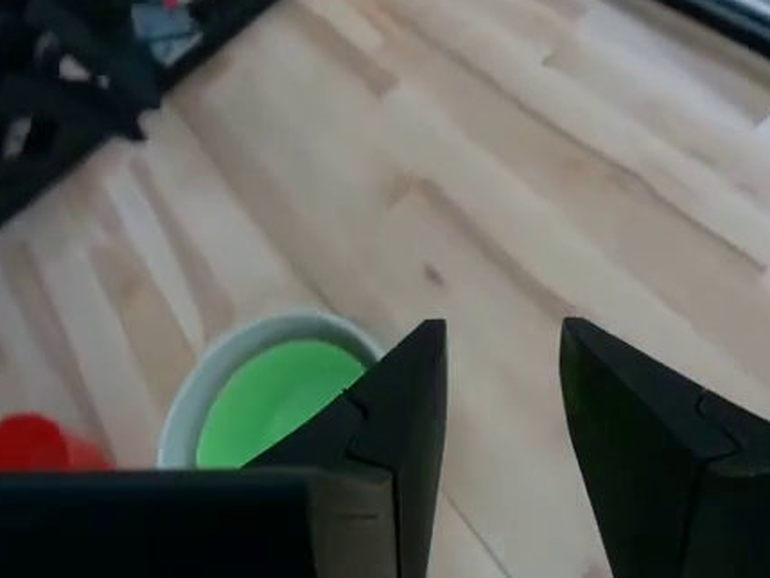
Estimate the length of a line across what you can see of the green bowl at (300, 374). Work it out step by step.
True span ~ 10.5 cm
Edges: (195, 450), (338, 347)
Span in the image = sqrt((338 - 195)**2 + (450 - 347)**2) = 176 px
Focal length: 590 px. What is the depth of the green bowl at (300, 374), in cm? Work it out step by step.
Distance = focal length * true span / span in the image = 590 * 10.5 / 176 = 35.2 cm
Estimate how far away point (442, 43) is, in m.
0.510
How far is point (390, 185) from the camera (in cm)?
45.8
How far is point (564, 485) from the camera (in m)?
0.329
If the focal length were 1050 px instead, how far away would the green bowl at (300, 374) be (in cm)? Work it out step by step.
Distance = focal length * true span / span in the image = 1050 * 10.5 / 176 = 62.6 cm
